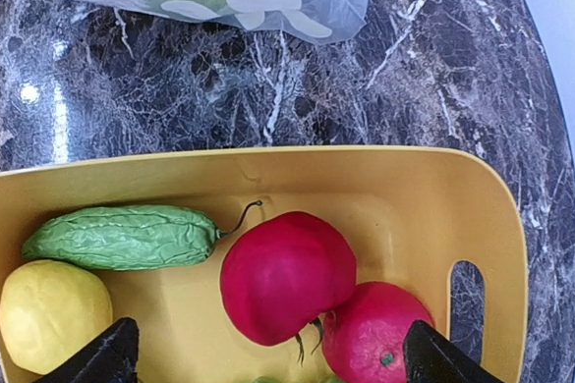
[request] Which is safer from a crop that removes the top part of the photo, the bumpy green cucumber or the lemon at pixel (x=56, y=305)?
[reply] the lemon
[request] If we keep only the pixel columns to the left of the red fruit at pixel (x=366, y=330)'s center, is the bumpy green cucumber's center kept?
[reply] yes
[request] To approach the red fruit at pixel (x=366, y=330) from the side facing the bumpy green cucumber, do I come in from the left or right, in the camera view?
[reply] left
